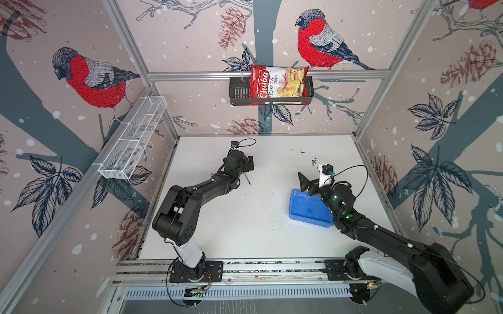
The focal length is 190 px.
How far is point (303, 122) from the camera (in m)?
1.219
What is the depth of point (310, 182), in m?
0.725
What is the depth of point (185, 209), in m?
0.482
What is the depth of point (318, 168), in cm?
70.3
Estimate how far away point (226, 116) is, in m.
1.178
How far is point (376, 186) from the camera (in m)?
1.021
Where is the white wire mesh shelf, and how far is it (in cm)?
(120, 162), 70.9 cm
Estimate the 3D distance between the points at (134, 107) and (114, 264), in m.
0.655
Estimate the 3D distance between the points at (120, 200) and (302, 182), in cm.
74.7
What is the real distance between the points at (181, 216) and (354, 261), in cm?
59.3
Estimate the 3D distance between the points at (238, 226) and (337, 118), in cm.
87.1
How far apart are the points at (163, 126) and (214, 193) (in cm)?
74.9
